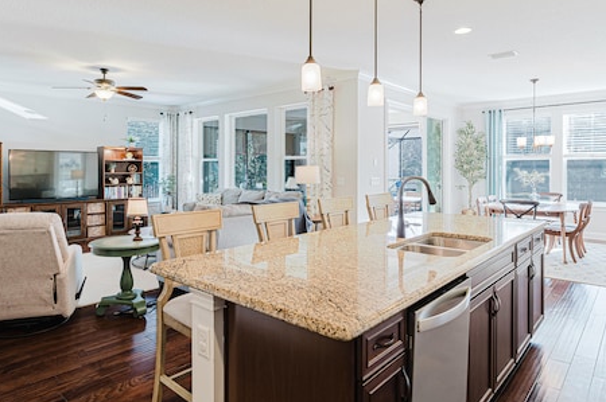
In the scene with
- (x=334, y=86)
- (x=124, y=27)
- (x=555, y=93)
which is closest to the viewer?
(x=124, y=27)

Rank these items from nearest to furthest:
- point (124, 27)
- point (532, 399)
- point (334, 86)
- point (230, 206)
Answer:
point (532, 399)
point (124, 27)
point (230, 206)
point (334, 86)

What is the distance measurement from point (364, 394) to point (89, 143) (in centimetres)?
784

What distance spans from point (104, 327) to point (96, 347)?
1.27ft

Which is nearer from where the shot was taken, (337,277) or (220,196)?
(337,277)

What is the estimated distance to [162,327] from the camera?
2213 millimetres

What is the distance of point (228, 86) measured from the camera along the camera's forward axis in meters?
6.72

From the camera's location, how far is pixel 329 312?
1.23m

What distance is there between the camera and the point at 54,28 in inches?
145

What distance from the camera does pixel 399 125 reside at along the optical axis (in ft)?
29.5

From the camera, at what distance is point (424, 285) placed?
153 centimetres

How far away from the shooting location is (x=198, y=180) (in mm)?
8494

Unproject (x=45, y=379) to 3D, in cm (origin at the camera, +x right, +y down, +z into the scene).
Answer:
(-163, 112, 250)

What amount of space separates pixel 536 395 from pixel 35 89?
7.80 m

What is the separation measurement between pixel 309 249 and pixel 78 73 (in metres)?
5.07

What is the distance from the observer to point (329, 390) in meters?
1.29

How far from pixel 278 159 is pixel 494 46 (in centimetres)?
363

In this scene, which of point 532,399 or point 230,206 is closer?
point 532,399

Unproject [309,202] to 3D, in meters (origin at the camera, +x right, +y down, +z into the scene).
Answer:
(0.07, 0.01, 6.21)

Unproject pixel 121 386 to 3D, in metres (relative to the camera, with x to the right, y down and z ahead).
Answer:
(-1.11, 1.13, 2.47)

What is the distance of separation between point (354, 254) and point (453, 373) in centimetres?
64

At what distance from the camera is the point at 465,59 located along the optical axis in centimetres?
511

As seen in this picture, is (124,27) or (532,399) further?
(124,27)
